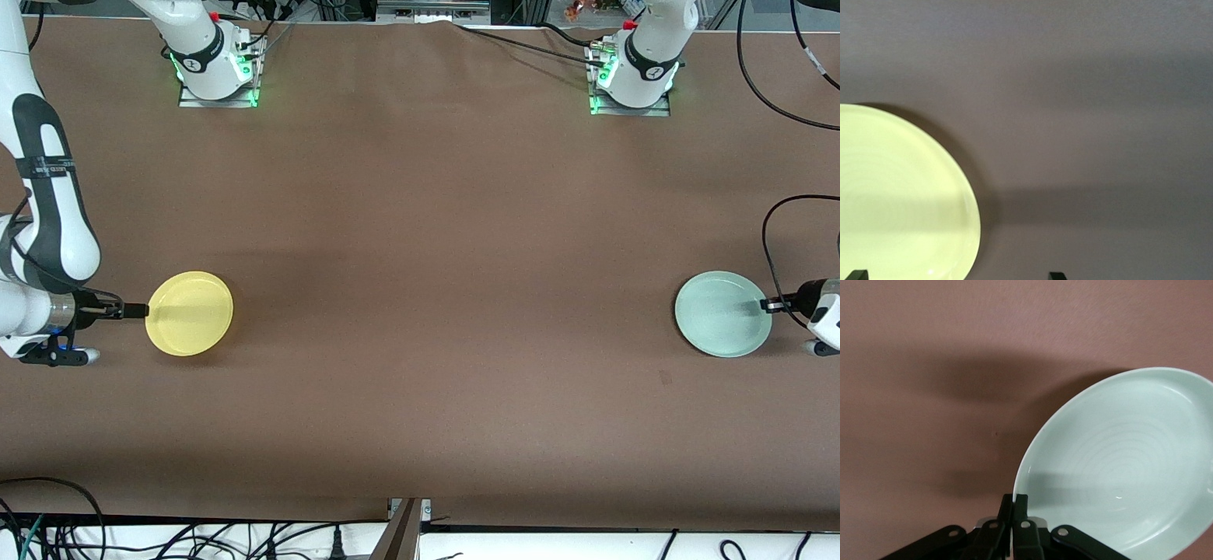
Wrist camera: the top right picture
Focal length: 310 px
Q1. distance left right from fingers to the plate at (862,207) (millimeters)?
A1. 84 mm to the left to line up with the plate at (862,207).

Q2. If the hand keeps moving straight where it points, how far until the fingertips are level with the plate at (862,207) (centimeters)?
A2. Approximately 8.4 cm.

